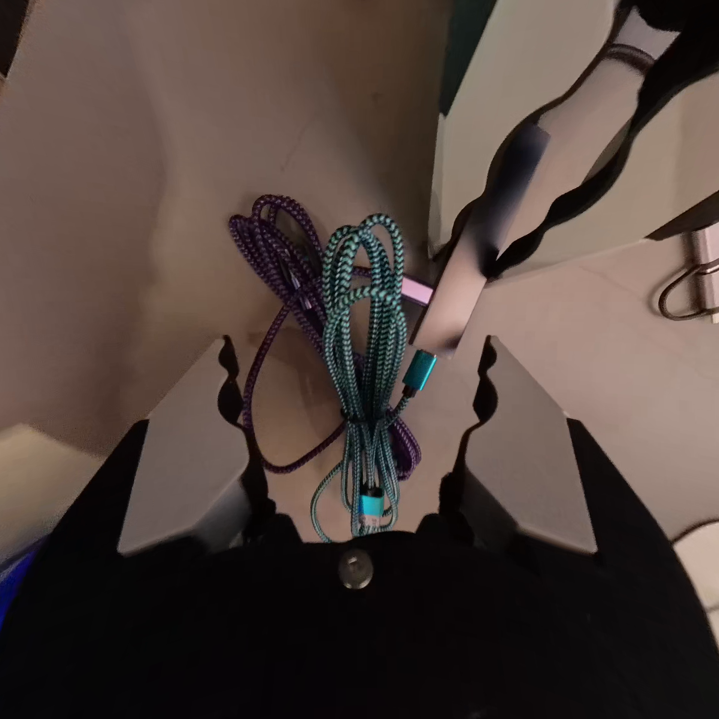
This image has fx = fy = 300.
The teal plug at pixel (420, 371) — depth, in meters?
0.140 m
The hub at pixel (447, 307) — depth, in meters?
0.135 m
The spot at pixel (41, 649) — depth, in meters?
0.044 m
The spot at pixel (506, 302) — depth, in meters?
0.163 m
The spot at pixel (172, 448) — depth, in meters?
0.074 m
